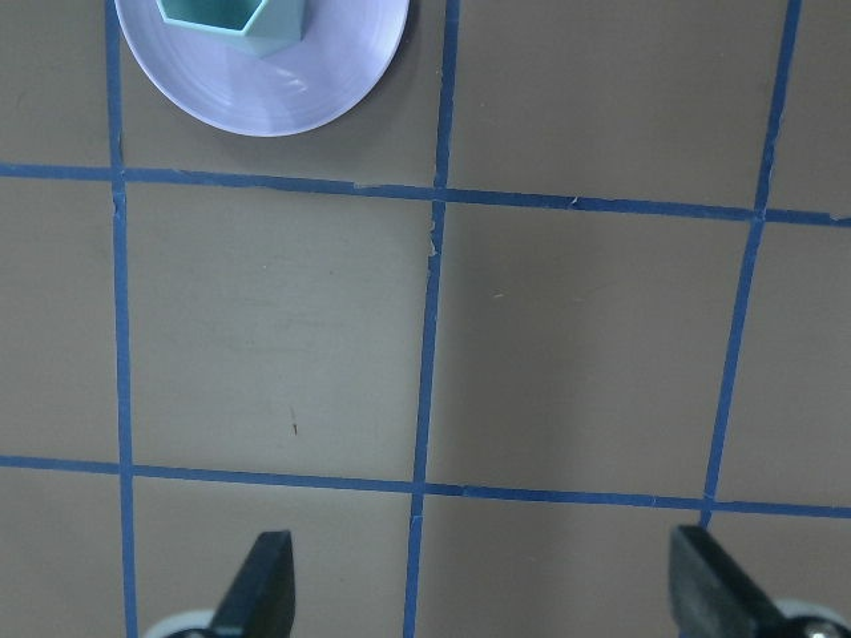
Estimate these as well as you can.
Determine the lateral and vertical displacement of the end effector required to align it with the plate at (290, 92) in the end effector's frame.
(A) 5in to the right and 7in up
(B) 5in to the left and 7in down
(C) 5in to the right and 7in down
(D) 5in to the left and 7in up

(D) 5in to the left and 7in up

Quick one: lateral offset from the jaws to the cup?
(A) 4in to the left
(B) 4in to the right

(A) 4in to the left

Looking through the gripper camera, what's the vertical distance between the gripper's aim line and the cup?
(A) 8in down
(B) 8in up

(B) 8in up

